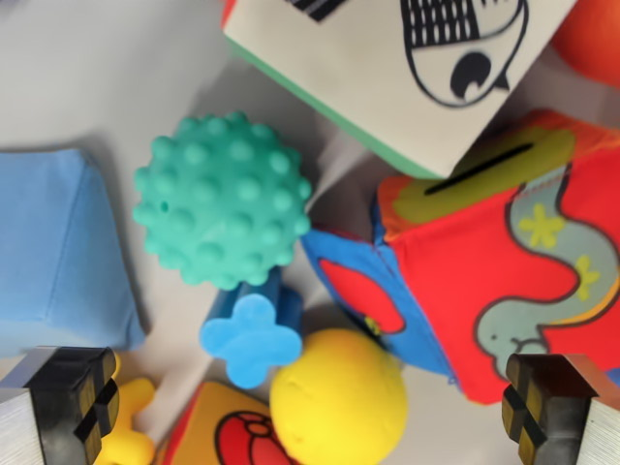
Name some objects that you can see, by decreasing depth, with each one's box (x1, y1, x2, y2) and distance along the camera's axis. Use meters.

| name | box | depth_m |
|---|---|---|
| yellow plastic toy | [95, 378, 155, 465] | 0.215 |
| blue flower-shaped block | [200, 268, 302, 388] | 0.205 |
| yellow ball | [270, 329, 407, 465] | 0.201 |
| blue fabric block | [0, 150, 144, 356] | 0.191 |
| teal spiky ball | [134, 112, 311, 290] | 0.165 |
| orange ball | [553, 0, 620, 87] | 0.162 |

